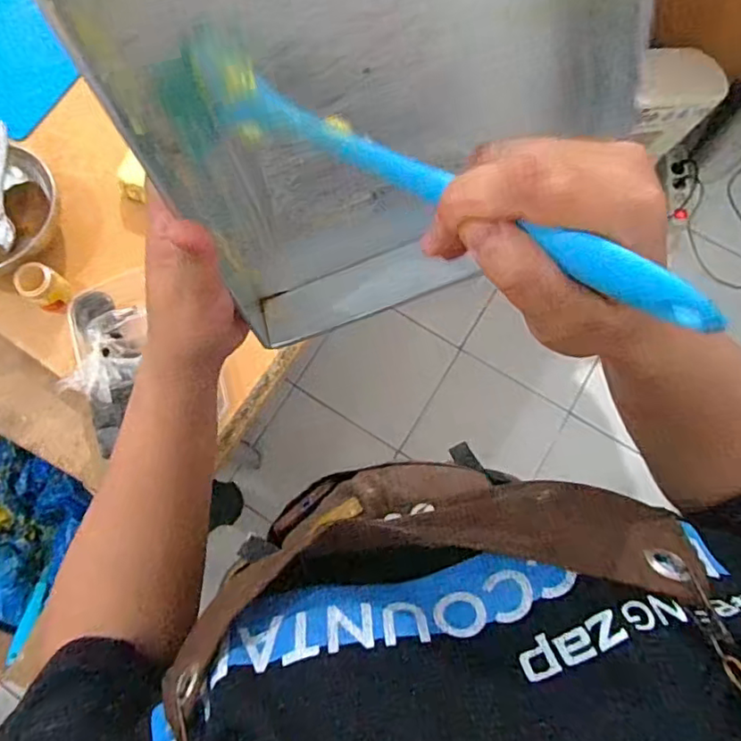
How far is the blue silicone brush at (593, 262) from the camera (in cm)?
23.0
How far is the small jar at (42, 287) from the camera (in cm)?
71.8
